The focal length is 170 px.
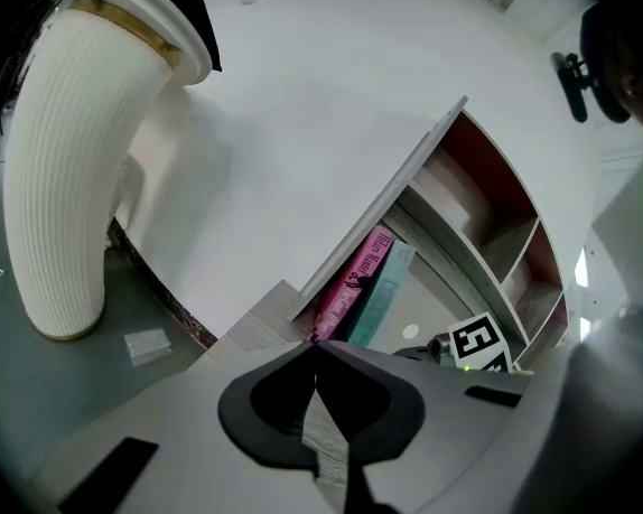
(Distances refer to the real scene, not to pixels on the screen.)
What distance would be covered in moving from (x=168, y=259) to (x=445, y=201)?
89.3cm

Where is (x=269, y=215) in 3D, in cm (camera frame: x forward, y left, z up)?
(42.5, 13.7, 11.0)

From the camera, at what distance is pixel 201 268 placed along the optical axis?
47.1cm

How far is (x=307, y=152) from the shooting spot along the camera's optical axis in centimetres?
38.9

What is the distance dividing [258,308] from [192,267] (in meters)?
0.37

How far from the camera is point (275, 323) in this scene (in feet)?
0.94

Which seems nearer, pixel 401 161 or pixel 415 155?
pixel 415 155

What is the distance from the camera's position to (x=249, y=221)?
433 millimetres

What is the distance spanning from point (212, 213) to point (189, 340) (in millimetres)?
481

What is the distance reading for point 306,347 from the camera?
0.10 meters

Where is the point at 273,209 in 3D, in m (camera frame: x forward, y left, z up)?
(0.422, 0.124, 0.124)

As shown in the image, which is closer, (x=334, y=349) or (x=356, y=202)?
(x=334, y=349)

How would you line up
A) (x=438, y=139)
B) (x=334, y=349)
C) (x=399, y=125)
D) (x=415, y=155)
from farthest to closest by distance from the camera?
1. (x=399, y=125)
2. (x=415, y=155)
3. (x=438, y=139)
4. (x=334, y=349)

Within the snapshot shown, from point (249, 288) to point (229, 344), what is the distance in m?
0.29

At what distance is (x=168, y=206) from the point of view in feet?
1.47

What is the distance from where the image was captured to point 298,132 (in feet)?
1.25

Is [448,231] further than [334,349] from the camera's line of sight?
Yes

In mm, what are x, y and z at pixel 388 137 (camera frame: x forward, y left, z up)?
(364, -172, 304)

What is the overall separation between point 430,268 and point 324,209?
1.036 feet

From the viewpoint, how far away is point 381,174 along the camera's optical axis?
15.12 inches

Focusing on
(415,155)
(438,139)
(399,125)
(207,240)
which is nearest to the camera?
(438,139)

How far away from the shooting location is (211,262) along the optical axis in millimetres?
464

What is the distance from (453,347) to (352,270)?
0.577 feet
